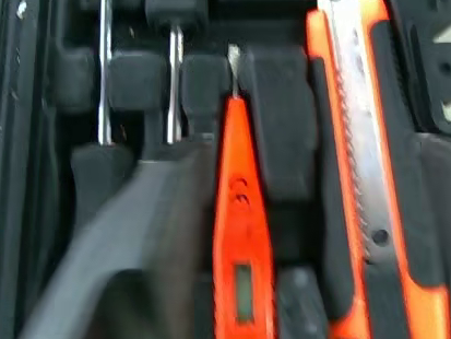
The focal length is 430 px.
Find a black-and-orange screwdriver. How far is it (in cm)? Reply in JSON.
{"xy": [244, 271], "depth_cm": 12.6}
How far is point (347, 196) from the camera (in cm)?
13.5
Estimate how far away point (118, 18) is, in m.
0.149
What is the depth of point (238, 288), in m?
0.125
